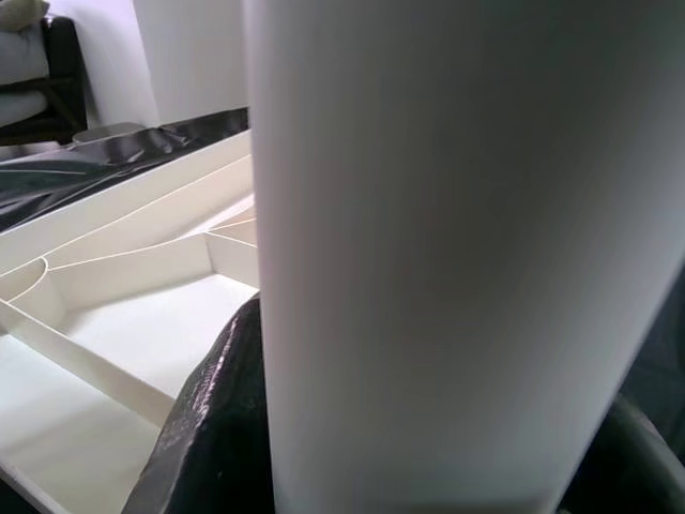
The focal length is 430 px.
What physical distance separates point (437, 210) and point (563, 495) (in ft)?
0.157

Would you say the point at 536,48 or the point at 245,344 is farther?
the point at 245,344

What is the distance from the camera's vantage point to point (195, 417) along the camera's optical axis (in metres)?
0.058

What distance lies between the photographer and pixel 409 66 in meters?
0.041

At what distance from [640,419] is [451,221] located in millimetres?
42

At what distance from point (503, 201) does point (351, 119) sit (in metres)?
0.018

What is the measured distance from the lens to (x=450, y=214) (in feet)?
0.148

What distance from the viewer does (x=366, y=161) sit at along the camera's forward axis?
4.5 centimetres

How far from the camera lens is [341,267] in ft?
0.168

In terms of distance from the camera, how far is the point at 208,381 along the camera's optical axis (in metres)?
0.061

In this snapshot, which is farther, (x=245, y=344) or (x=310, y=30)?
(x=245, y=344)

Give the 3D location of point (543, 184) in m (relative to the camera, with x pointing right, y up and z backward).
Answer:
(0.020, 0.007, -0.043)

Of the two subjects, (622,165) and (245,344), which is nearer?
(622,165)

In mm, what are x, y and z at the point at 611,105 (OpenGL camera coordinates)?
(25, 14, -41)

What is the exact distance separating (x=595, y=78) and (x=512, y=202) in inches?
0.52

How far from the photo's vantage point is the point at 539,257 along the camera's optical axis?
0.152 ft

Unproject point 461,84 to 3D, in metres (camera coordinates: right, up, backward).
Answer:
(0.011, 0.016, -0.041)

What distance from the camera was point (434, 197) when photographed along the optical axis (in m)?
0.045

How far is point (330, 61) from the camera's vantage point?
44mm

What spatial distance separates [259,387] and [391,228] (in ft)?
0.102

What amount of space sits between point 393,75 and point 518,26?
0.012 meters
